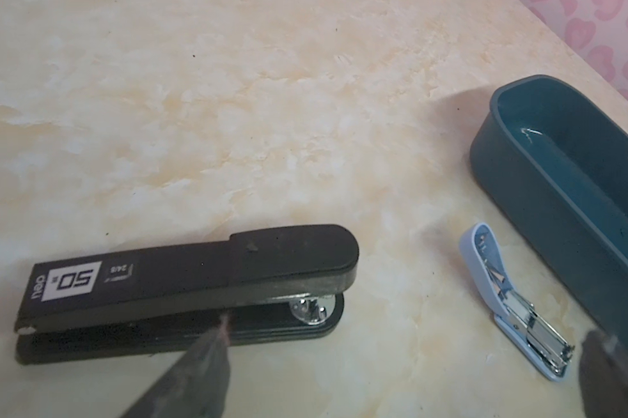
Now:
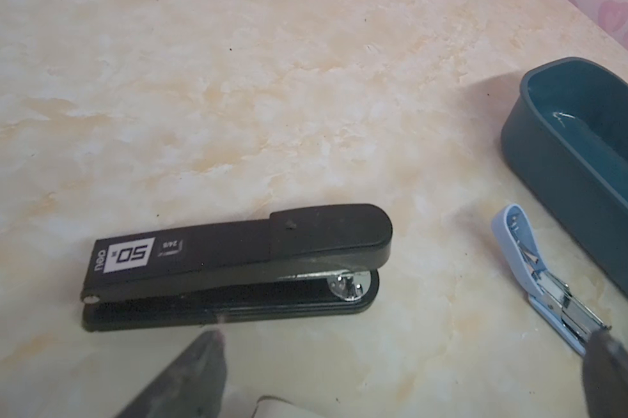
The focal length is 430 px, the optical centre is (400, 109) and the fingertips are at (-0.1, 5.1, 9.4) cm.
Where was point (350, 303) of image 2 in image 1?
[312, 327]
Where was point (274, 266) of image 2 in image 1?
[233, 292]
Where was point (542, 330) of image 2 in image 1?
[508, 350]
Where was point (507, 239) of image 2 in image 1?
[474, 258]
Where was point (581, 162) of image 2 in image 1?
[548, 181]
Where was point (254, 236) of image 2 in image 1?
[212, 260]
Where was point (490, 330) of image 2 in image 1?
[455, 352]
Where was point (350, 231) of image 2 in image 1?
[314, 254]
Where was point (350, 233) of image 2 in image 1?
[315, 257]
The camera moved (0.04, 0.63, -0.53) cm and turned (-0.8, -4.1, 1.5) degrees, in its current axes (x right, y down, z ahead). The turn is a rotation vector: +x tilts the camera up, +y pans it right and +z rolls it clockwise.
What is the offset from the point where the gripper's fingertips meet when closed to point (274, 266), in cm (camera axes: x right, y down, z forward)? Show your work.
In image 1: (233, 292)
Lens distortion: small
Corrected for the turn = (233, 292) rotated by (0.8, 4.1, -1.5) degrees = (273, 284)
Disparity in y = 284 − 266 = 18 px
Pixels from centre = 284 − 109 = 175 px
Depth = (focal length × move down − pixels from centre × move ahead) ÷ disparity = (430 × 0.63 − 175 × (-0.53)) ÷ 18 = (270.9 − (-92.75)) ÷ 18 = 363.65 ÷ 18 = 20.2 cm
Right of the camera ≈ -5.9 cm
Down from the camera ≈ 6.9 cm
Offset = (right, down, depth) − fingertips = (-5.9, 6.9, 20.2) − (-0.1, 5.1, 9.4) = (-5.8, 1.8, 10.8) cm
Between the fingers? no
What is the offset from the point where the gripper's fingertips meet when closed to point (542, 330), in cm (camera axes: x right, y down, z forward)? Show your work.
In image 1: (508, 350)
Lens distortion: small
Corrected for the turn = (508, 350) rotated by (0.8, 4.1, -1.5) degrees = (547, 344)
Disparity in y = 344 − 330 = 14 px
Pixels from centre = 344 − 109 = 235 px
Depth = (focal length × move down − pixels from centre × move ahead) ÷ disparity = (430 × 0.63 − 235 × (-0.53)) ÷ 14 = (270.9 − (-124.55)) ÷ 14 = 395.45 ÷ 14 = 28.2 cm
Right of the camera ≈ 9.4 cm
Down from the camera ≈ 13.6 cm
Offset = (right, down, depth) − fingertips = (9.4, 13.6, 28.2) − (-0.1, 5.1, 9.4) = (9.5, 8.5, 18.8) cm
Between the fingers? no
